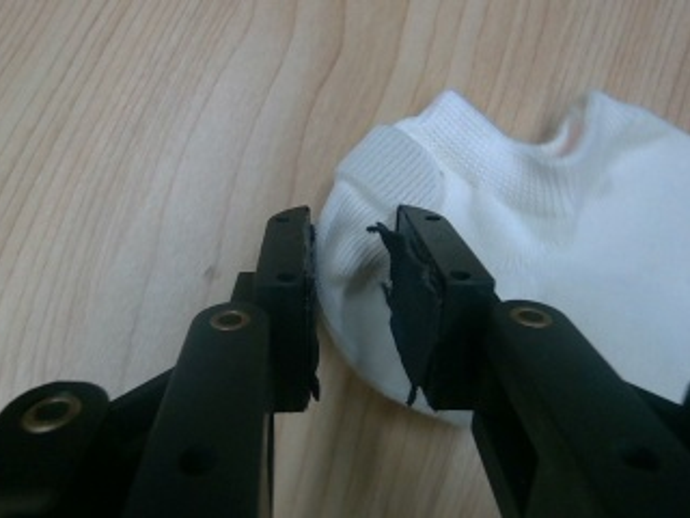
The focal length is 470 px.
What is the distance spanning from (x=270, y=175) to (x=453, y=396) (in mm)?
70

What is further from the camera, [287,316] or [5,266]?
[5,266]

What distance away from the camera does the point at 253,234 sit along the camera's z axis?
116mm

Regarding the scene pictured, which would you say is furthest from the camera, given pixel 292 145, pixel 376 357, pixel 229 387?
pixel 292 145

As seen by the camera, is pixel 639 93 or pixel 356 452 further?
pixel 639 93

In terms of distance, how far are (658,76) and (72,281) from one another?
0.531 feet

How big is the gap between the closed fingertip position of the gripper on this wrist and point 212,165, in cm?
4.2

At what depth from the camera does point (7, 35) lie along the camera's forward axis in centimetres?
13.0

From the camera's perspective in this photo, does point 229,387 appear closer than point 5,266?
Yes

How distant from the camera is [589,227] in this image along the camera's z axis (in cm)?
10.5

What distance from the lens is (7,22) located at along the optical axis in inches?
5.17

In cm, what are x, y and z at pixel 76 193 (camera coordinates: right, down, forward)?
(-7.0, -1.7, 11.9)

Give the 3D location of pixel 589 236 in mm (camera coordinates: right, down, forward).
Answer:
(53, -5, 104)

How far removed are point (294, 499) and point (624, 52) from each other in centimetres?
14.2

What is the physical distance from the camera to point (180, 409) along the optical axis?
0.056 metres

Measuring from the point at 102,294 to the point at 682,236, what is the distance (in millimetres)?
134

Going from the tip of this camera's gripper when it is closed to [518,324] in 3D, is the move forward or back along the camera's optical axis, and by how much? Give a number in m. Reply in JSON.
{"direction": "back", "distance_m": 0.035}

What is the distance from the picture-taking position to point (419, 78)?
0.418 ft

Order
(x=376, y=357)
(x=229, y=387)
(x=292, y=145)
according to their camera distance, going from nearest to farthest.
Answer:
1. (x=229, y=387)
2. (x=376, y=357)
3. (x=292, y=145)

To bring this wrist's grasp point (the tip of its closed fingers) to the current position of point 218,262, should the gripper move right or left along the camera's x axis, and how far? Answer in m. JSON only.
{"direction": "left", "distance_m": 0.031}

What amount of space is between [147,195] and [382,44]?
7.6 cm

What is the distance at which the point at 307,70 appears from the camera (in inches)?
5.04

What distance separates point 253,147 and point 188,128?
0.061 ft

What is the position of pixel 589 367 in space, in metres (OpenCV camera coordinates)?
(0.033, 0.015, 0.064)

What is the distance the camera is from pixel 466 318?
3.03 inches

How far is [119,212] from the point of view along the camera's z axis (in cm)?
11.8

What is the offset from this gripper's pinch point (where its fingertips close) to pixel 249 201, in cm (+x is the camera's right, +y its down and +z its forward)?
(-2.4, -1.0, 1.1)
